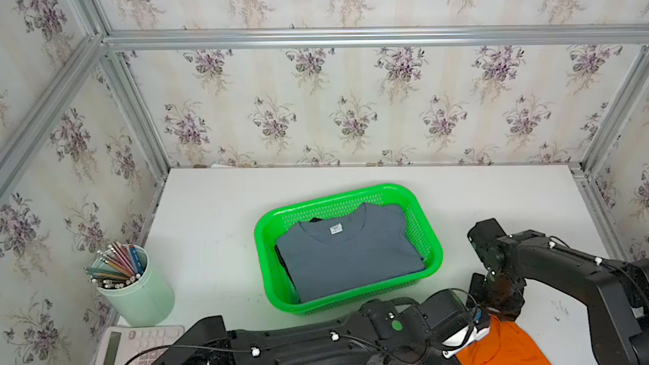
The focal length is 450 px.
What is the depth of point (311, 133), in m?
1.19
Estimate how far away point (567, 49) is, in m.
1.02
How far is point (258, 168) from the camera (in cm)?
125.8
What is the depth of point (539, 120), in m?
1.18
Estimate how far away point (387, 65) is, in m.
1.06
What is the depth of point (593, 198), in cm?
120.1
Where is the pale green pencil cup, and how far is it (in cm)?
(125, 274), 89.2 cm
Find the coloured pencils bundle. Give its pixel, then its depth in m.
(121, 265), 0.883 m
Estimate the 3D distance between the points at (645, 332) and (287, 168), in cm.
95.2
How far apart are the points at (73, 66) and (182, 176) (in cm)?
42.5
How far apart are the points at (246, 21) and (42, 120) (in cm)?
44.1
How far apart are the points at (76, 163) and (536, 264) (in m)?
0.90
